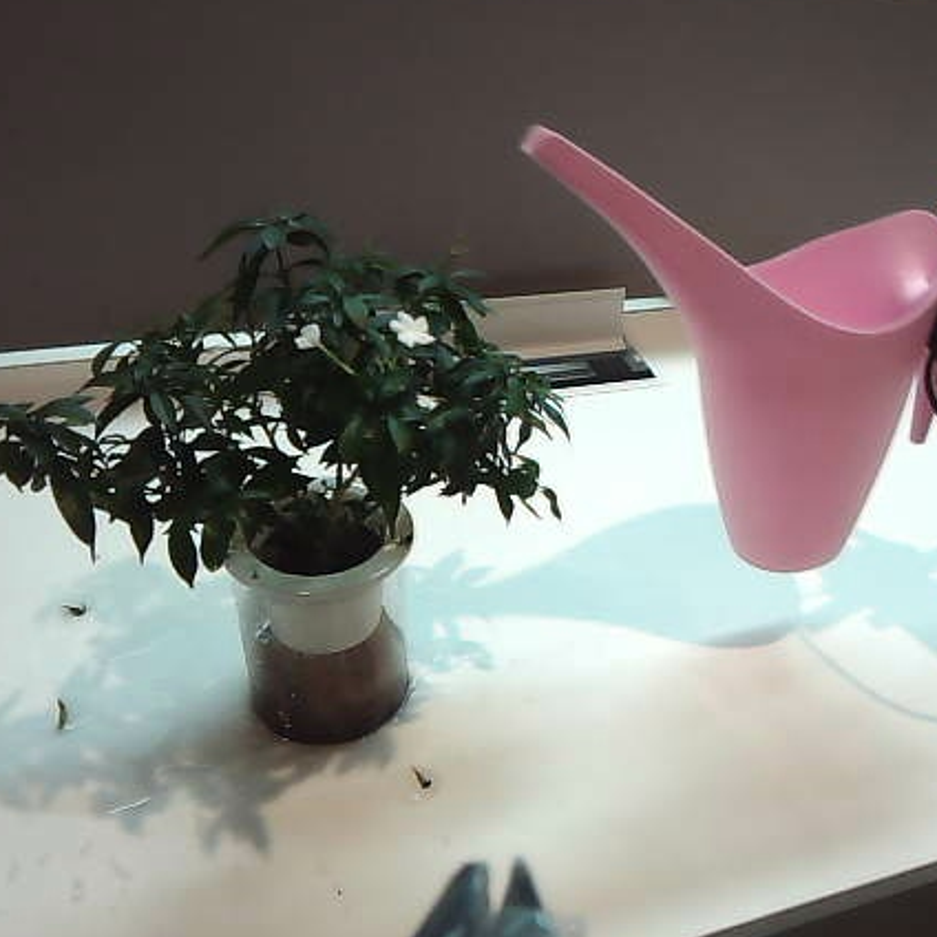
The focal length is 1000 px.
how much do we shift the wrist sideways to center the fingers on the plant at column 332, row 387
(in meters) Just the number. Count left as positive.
0.117
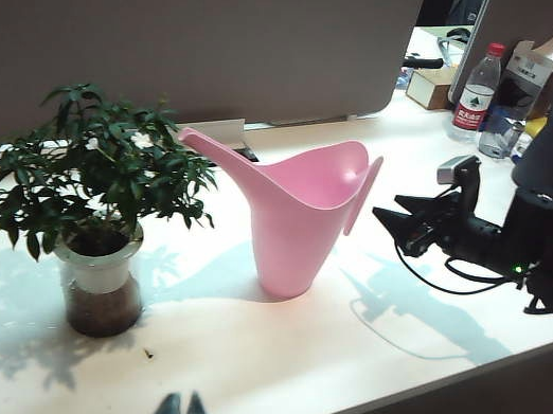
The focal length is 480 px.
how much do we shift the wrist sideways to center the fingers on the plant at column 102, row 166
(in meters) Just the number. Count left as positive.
0.121
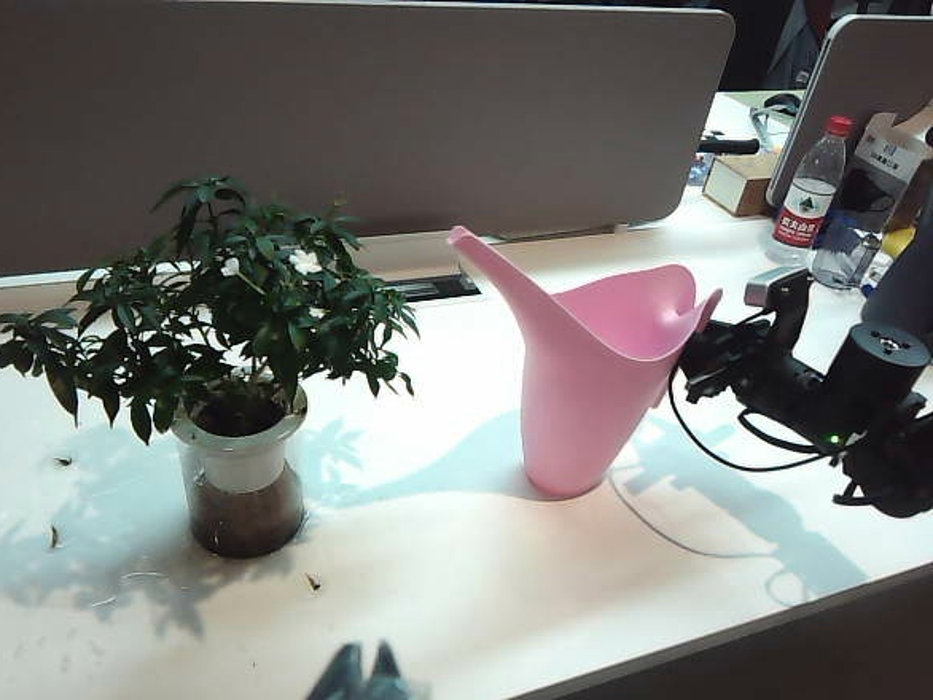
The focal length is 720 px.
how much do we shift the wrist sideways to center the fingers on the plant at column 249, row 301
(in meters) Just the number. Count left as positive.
0.117
